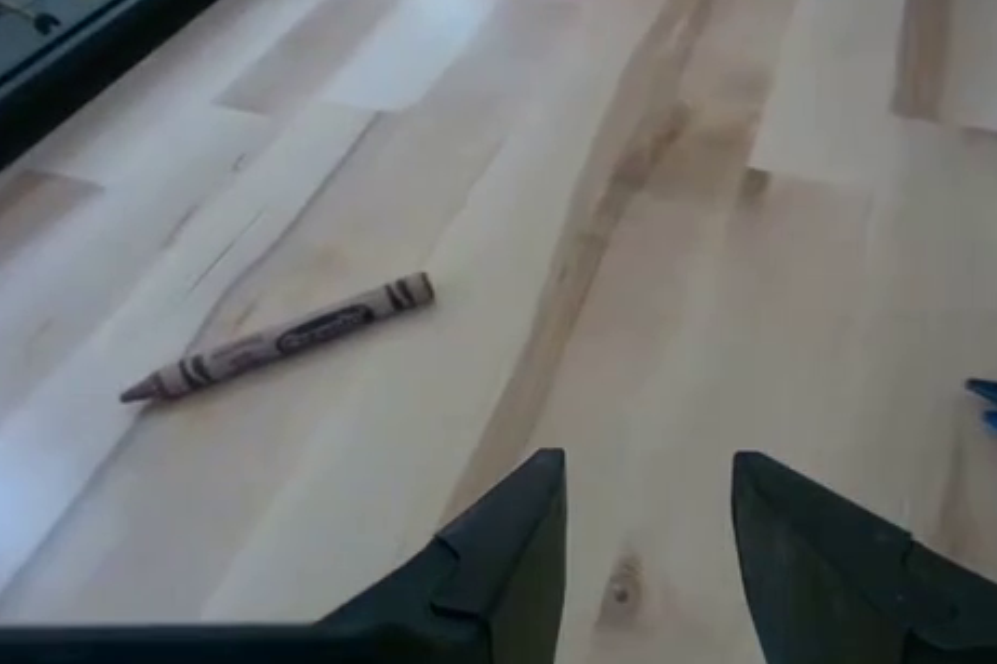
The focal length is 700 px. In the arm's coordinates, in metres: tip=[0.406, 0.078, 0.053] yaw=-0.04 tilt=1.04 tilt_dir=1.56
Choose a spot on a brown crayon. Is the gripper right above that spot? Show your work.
Brown crayon: pixel (282, 338)
Where the gripper would land: (647, 616)
Offset right in the picture: about -0.102 m
Offset up in the picture: about 0.079 m
Picture right, in the arm's axes = (cos(yaw), sin(yaw)) = (cos(-0.04), sin(-0.04)) = (0.999, -0.040)
Picture up, in the arm's axes = (-sin(yaw), cos(yaw)) = (0.040, 0.999)
Move = offset right * picture right + offset up * picture up = -0.102 * (0.999, -0.040) + 0.079 * (0.040, 0.999) = (-0.099, 0.083) m
Target = tip + move = (0.406, 0.078) + (-0.099, 0.083) = (0.307, 0.161) m
Length of the move = sqrt((-0.099)^2 + 0.083^2) = 0.129 m
Lined up (within 0.02 m)? 0.129 >= 0.02, so no
